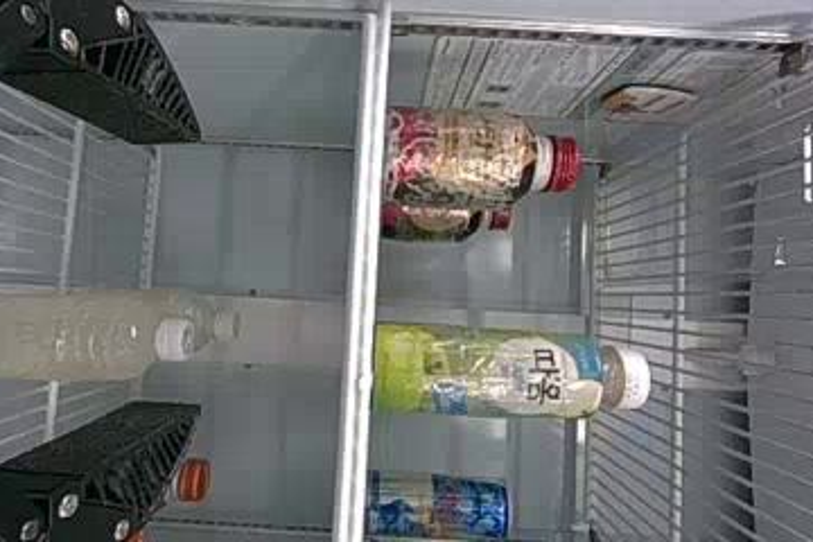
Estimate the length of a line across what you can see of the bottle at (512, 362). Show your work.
Actual size ~ 5.2 cm
Edges: (510, 416), (514, 332)
Size in the image = sqrt((514 - 510)**2 + (416 - 332)**2) = 84 px
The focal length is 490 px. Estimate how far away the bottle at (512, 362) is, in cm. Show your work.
Distance = focal length * actual size / size in the image = 490 * 5.2 / 84 = 30.3 cm
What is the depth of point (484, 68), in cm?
38.4
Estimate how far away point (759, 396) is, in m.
0.57
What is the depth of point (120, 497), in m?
0.12
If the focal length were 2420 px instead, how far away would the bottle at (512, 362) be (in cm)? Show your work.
Distance = focal length * actual size / size in the image = 2420 * 5.2 / 84 = 149.8 cm
